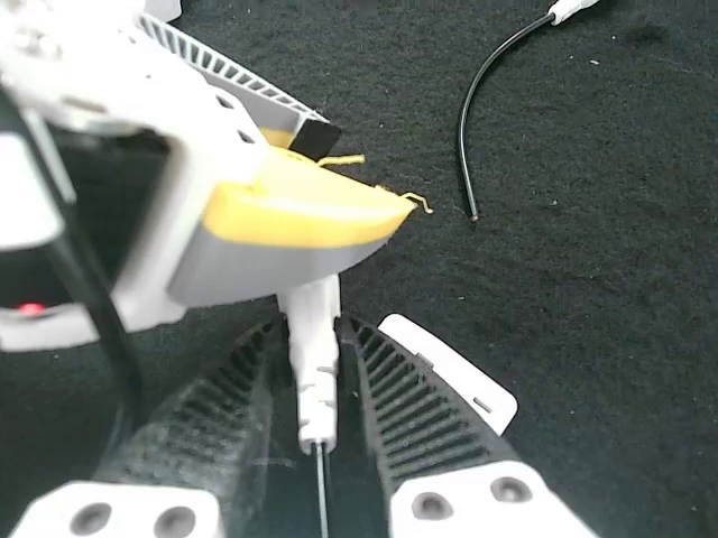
<question>What is the depth value of the white two-prong plug @ 312,376 in cm?</question>
<answer>It's about 11.7 centimeters away.</answer>
<question>depth check: point 497,210 vs point 220,132, which is farther</question>
<answer>point 497,210</answer>
<question>Range to point 674,161 in cm?</question>
<answer>I'd say 21.7 centimeters.</answer>
<question>How far from the white two-prong plug @ 312,376 is point 352,139 in cm?</question>
<answer>~12.2 centimeters</answer>
<question>Camera-to-point 618,435 range in cm?</question>
<answer>The depth is 17.1 centimeters.</answer>
